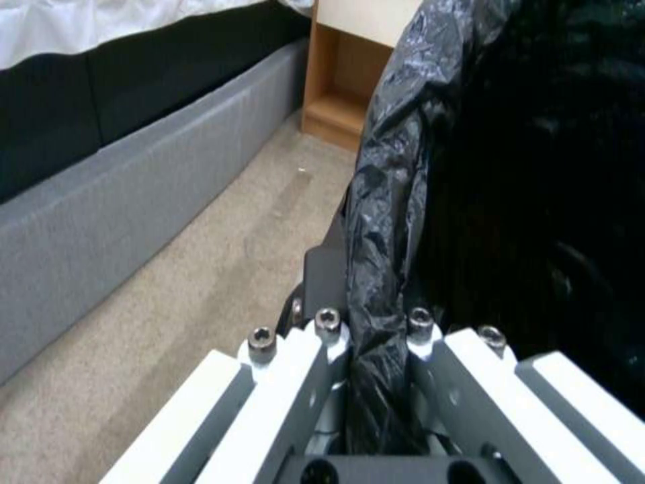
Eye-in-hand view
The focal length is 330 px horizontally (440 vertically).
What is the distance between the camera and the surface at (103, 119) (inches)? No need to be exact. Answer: 20
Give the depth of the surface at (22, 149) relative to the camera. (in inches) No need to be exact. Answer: 16
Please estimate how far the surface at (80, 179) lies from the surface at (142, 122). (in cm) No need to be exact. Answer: 14
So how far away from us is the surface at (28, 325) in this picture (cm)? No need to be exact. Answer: 45
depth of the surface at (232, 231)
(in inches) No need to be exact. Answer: 29
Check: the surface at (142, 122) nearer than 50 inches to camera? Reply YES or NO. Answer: YES
